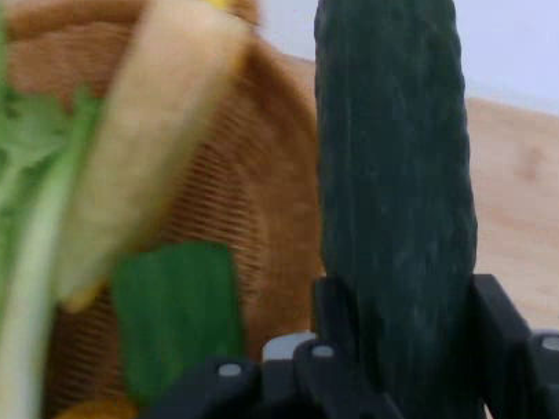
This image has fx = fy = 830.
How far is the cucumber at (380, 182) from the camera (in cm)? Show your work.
Physical size ≈ 3.4 cm
Endpoints: (320, 185), (470, 178)
Size in the image = √((470 - 320)² + (185 - 178)²) = 150 px
Depth = focal length · physical size / size in the image = 830 · 3.4 / 150 = 18.8 cm
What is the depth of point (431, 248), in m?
0.181
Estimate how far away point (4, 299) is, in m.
0.447
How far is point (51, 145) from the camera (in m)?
0.467
